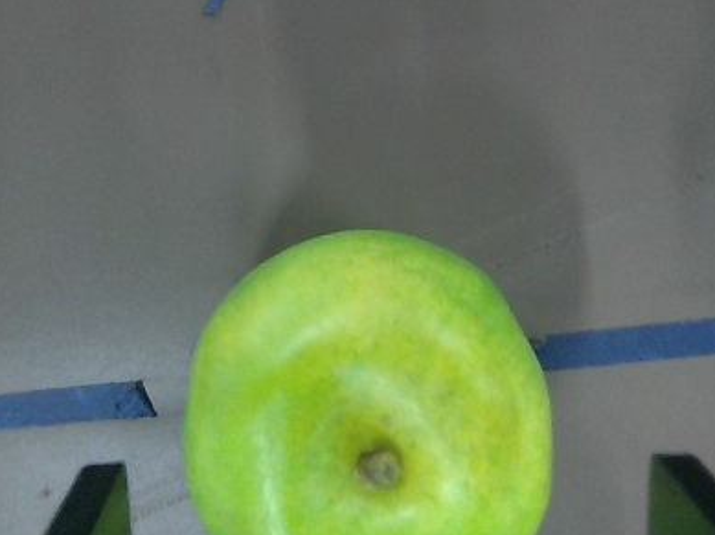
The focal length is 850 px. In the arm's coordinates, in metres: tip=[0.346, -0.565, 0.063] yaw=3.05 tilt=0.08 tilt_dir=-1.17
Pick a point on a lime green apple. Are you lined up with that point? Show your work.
Lime green apple: at (372, 436)
Going straight down, the gripper lands at: (382, 457)
Gap right in the picture ~ -0.002 m
Gap up in the picture ~ 0.004 m
Picture right, in the arm's axes = (cos(yaw), sin(yaw)) = (cos(3.05), sin(3.05)) = (-0.996, 0.091)
Picture up, in the arm's axes = (-sin(yaw), cos(yaw)) = (-0.091, -0.996)
Move = gap right * picture right + gap up * picture up = -0.002 * (-0.996, 0.091) + 0.004 * (-0.091, -0.996) = (0.002, -0.004) m
Target = tip + move = (0.346, -0.565) + (0.002, -0.004) = (0.348, -0.569) m
Distance to move = sqrt(0.002**2 + (-0.004)**2) = 0.004 m
Lined up (within 0.02 m)? 0.004 < 0.02, so yes
